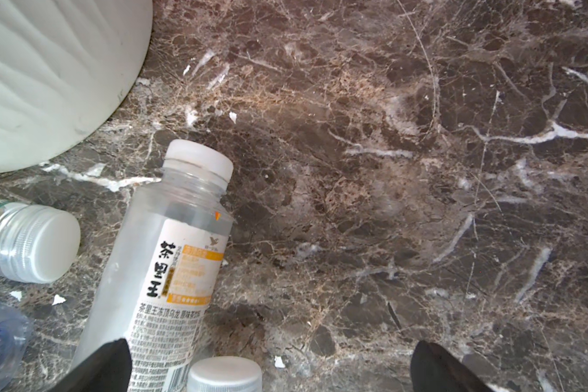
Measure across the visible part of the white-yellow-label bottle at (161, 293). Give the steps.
Actual size ≈ 5.4 cm
Opposite edges: (103, 274), (206, 309)
Size in pixels = sqrt((206 - 103)^2 + (309 - 274)^2) = 109 px
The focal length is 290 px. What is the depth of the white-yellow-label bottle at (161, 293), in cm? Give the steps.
Distance = focal length * actual size / size in pixels = 290 * 5.4 / 109 = 14.4 cm
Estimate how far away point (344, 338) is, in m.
0.19
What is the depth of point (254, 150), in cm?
20.9
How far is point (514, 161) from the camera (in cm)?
20.7
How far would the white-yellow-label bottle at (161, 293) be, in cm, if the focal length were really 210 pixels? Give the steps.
Distance = focal length * actual size / size in pixels = 210 * 5.4 / 109 = 10.4 cm
